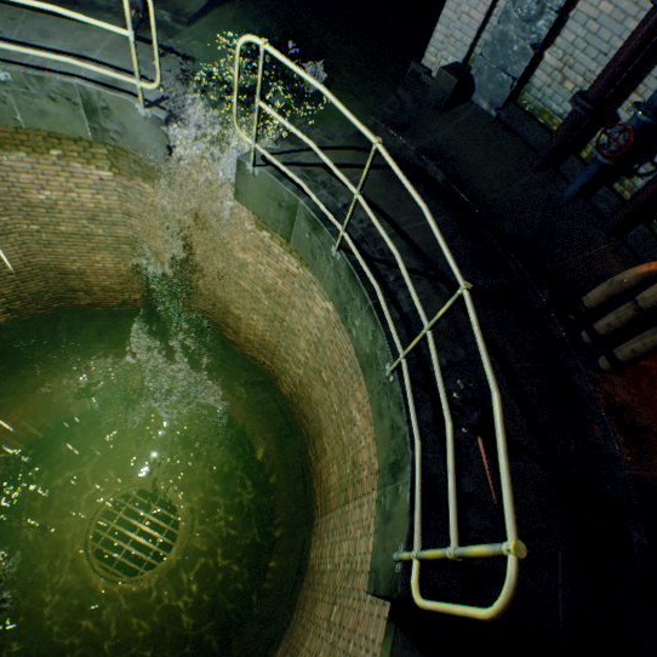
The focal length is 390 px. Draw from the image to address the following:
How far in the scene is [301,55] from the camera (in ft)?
20.9

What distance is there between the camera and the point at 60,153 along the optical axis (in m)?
5.34

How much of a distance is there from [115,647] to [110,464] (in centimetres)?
474

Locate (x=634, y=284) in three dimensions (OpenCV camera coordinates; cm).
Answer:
(291, -42, 364)

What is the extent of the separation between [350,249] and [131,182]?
383 cm

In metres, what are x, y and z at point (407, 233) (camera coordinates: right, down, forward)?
(0.91, -1.09, 4.42)

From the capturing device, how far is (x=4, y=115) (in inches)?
180

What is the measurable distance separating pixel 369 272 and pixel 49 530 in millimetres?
12808

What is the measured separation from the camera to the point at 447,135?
5.43 m

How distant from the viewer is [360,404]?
5.09 metres

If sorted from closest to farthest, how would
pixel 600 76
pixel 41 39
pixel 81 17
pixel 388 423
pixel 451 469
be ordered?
pixel 451 469 < pixel 388 423 < pixel 81 17 < pixel 600 76 < pixel 41 39

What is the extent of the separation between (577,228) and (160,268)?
22.2 ft

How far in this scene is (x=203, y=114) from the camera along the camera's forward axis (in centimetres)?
518

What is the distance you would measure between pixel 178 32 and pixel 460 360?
579 centimetres

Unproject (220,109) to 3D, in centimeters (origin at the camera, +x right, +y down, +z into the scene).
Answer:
(-146, -295, 524)

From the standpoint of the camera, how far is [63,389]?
418 inches

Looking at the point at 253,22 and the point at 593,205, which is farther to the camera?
the point at 253,22

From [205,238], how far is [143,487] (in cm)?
936

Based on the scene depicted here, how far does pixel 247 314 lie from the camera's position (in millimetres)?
7383

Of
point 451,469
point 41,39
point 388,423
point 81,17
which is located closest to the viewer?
point 451,469

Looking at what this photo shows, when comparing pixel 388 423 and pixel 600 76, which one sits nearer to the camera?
pixel 388 423

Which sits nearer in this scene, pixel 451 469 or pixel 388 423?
pixel 451 469

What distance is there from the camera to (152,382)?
1193 cm
